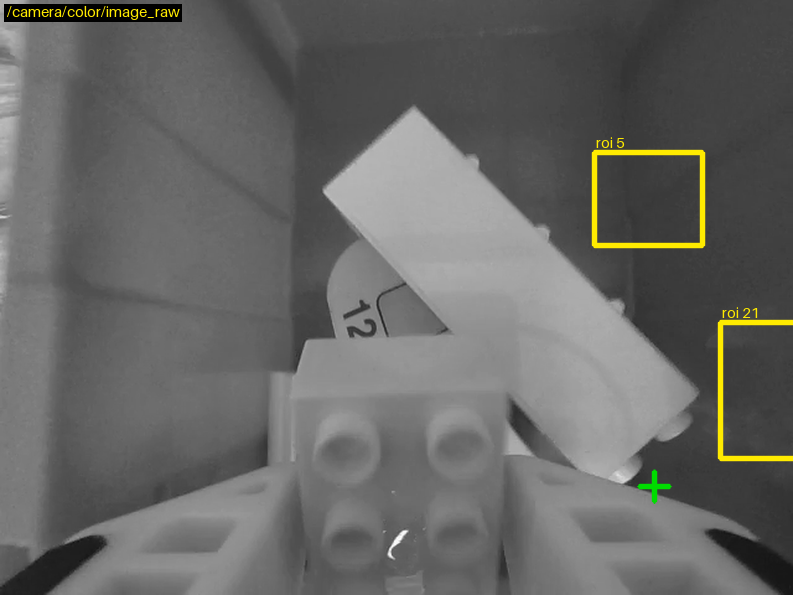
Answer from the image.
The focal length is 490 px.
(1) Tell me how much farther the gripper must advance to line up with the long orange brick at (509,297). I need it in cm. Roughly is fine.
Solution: 3
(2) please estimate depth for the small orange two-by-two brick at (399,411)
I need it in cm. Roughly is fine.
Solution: 7
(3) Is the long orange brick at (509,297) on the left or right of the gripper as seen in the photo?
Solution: right
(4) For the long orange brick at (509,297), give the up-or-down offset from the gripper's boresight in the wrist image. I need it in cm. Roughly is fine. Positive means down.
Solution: -2
